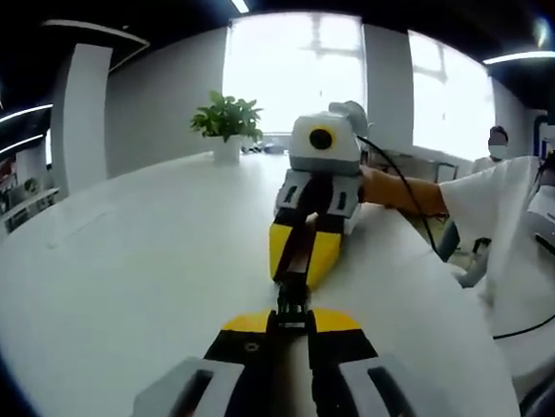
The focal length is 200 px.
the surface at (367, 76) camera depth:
1789 mm
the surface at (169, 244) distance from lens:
228 mm
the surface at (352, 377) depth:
46 mm
